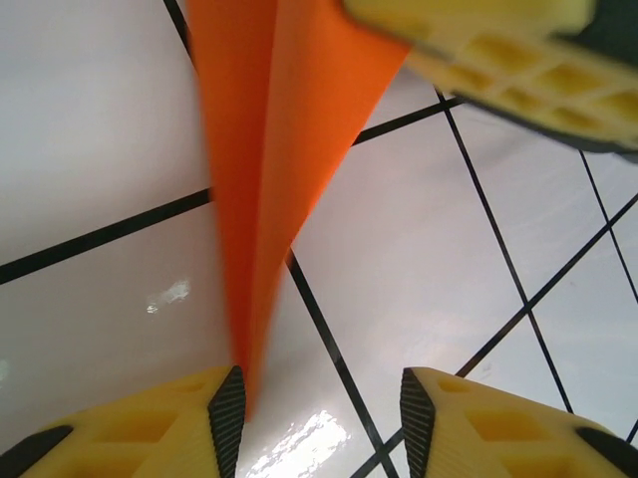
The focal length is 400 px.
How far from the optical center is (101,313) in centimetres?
9.7

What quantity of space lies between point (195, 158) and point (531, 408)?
0.332 ft

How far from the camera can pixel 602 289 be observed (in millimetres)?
219

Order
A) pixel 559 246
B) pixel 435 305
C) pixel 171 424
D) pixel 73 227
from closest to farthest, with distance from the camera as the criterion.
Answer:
1. pixel 171 424
2. pixel 73 227
3. pixel 435 305
4. pixel 559 246

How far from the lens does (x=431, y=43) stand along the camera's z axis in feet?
0.229

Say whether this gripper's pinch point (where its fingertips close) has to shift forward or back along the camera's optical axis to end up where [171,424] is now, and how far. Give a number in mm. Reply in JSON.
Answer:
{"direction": "back", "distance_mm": 26}

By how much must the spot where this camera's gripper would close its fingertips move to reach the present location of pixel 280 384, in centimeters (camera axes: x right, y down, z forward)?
(-1.2, 0.9, 2.4)

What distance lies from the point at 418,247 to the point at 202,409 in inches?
4.19

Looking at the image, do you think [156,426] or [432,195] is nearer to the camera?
[156,426]

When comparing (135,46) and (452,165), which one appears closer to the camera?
(135,46)

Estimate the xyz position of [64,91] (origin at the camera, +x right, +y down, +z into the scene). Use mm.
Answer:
(-65, -38, 100)

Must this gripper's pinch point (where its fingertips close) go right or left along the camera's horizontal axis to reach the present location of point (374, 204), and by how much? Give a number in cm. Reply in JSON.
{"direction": "right", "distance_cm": 2.0}

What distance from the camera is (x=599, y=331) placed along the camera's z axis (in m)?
0.211

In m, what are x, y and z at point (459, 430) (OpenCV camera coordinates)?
(0.023, 0.030, 0.062)

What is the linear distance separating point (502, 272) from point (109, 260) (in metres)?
0.157

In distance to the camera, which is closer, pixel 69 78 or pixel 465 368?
pixel 69 78

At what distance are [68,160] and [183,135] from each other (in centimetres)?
3.0

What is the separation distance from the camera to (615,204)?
0.242m

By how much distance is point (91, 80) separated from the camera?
10.3cm

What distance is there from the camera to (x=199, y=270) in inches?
4.35

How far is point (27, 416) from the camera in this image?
87 millimetres

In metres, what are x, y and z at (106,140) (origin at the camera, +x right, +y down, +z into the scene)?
(-0.056, -0.026, 0.103)

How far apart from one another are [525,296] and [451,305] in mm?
50

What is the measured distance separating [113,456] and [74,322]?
0.157 ft

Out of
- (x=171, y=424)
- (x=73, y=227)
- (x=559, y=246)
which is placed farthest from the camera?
(x=559, y=246)

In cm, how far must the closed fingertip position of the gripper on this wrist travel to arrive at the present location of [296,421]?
3.3

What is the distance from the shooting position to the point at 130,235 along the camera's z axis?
103mm
